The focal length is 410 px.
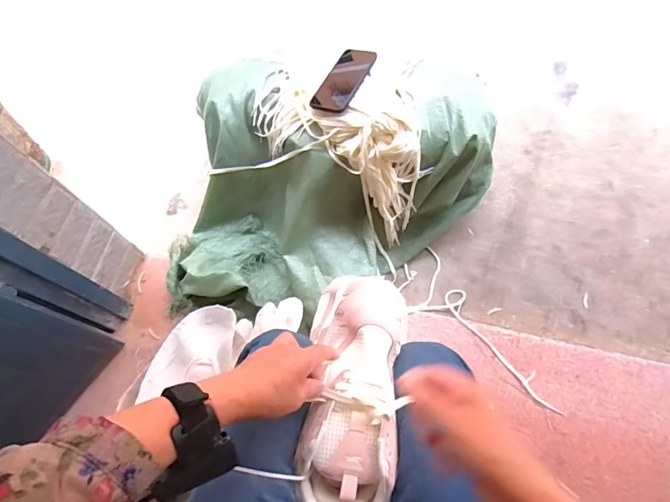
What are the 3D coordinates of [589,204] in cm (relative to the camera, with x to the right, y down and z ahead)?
(67.9, -12.4, 108.7)

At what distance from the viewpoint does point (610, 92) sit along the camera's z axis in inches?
49.43

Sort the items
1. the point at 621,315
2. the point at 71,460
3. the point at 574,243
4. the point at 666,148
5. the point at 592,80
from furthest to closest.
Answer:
1. the point at 592,80
2. the point at 666,148
3. the point at 574,243
4. the point at 621,315
5. the point at 71,460

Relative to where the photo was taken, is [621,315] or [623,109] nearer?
[621,315]

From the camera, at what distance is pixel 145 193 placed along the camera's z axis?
1.58m

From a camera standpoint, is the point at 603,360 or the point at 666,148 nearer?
the point at 603,360

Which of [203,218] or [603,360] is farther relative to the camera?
[203,218]

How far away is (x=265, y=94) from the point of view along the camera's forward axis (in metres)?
0.90

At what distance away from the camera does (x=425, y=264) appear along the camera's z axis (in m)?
1.01

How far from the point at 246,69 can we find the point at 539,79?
96.7 cm

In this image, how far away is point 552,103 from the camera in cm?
127.3

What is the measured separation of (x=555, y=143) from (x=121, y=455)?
1.29m

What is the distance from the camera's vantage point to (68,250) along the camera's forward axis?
0.81 metres

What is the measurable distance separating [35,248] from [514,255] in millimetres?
1041

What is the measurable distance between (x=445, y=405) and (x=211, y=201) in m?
0.82

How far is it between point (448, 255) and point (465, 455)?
0.78 meters

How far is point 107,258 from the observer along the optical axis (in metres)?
0.93

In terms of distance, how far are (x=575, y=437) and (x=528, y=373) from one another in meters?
0.14

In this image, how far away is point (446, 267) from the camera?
1.01 m

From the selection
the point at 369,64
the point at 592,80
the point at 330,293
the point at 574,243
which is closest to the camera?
the point at 330,293

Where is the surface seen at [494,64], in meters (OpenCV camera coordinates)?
(0.538, -0.633, 1.376)

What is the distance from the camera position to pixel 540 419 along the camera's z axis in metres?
0.83

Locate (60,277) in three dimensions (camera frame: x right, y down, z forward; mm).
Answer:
(-528, 50, 784)
